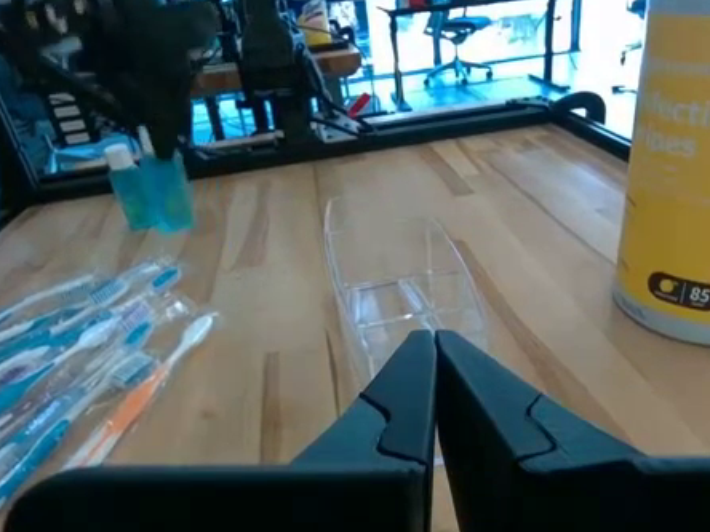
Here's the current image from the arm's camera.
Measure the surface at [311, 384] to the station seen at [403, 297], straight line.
106 mm

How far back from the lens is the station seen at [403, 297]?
395 mm

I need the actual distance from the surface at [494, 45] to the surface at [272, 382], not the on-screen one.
4519 mm

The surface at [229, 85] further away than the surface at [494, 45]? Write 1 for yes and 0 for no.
0

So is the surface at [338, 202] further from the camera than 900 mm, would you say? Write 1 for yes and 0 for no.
0

